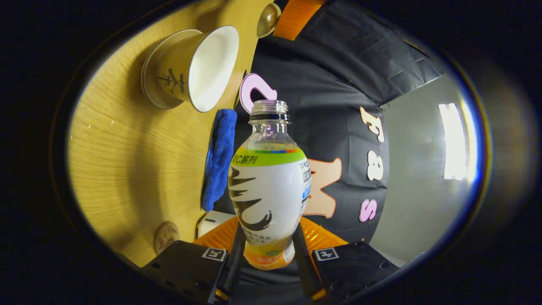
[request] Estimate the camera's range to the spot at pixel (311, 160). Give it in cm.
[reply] 72.2 cm
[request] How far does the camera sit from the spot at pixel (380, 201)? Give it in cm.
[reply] 82.6 cm
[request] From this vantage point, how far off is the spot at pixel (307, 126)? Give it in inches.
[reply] 30.8 in
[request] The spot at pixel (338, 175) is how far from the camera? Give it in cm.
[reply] 75.0 cm
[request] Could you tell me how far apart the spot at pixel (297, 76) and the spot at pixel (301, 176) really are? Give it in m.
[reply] 1.026 m
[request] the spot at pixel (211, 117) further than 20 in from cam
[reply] no
